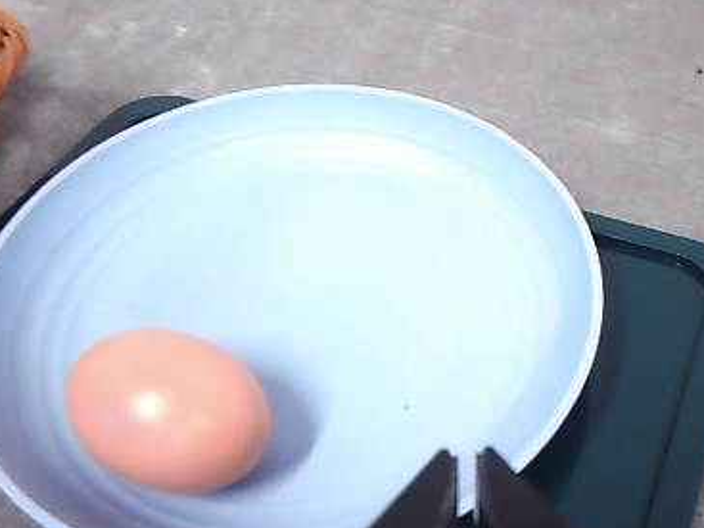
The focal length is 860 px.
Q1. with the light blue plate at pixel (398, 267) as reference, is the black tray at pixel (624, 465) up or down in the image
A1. down

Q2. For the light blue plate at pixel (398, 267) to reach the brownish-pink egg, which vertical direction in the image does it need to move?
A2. down

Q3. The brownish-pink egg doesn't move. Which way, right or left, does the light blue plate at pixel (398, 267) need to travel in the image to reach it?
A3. left

